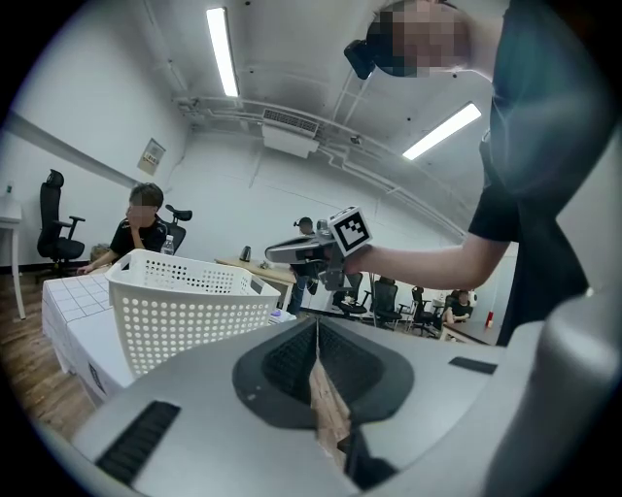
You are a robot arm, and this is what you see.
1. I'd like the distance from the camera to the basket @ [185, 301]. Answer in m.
0.19 m
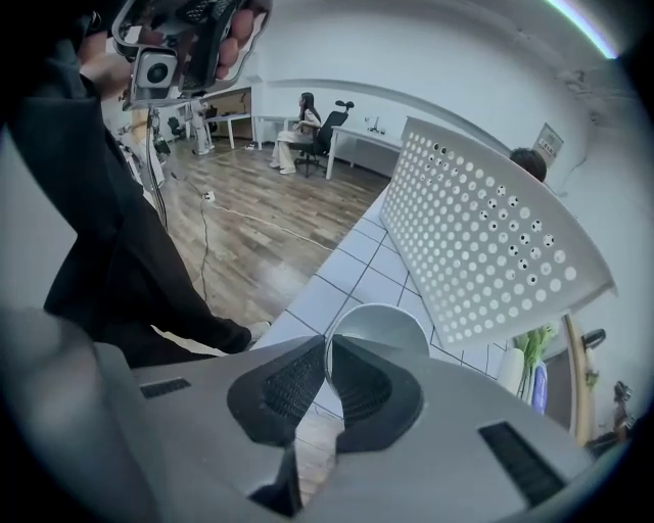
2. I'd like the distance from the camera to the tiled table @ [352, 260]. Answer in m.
0.26 m
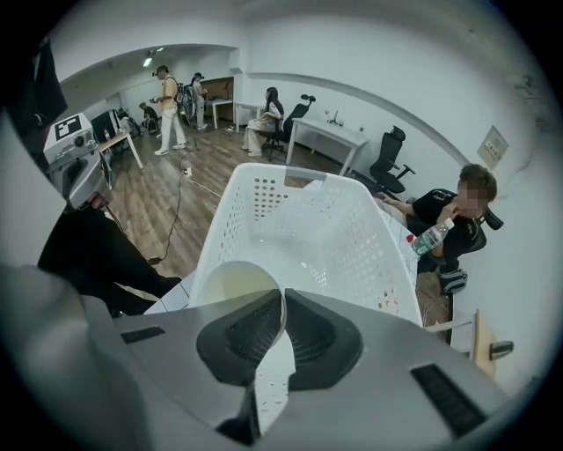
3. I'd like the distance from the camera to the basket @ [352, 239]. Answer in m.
0.26 m
